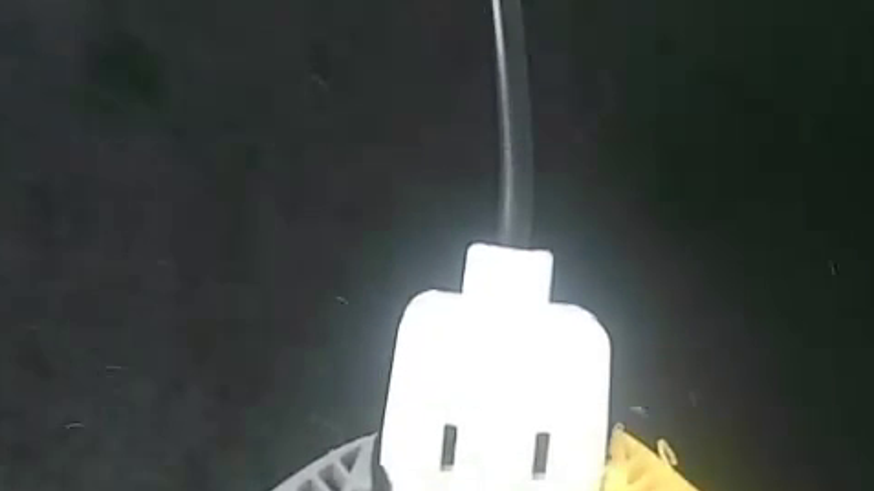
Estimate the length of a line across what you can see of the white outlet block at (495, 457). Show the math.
True size ≈ 3.2 cm
Endpoints: (382, 445), (601, 469)
Size in pixels = √((601 − 382)² + (469 − 445)²) = 220 px
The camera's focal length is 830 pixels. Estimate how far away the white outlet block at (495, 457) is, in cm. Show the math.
Depth = focal length × true size ÷ size in pixels = 830 × 3.2 ÷ 220 = 12.1 cm
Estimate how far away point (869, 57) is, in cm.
23.1
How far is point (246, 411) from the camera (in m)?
0.247
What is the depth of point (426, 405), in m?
0.121
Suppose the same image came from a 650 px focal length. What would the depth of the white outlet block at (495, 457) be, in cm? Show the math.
Depth = focal length × true size ÷ size in pixels = 650 × 3.2 ÷ 220 = 9.5 cm
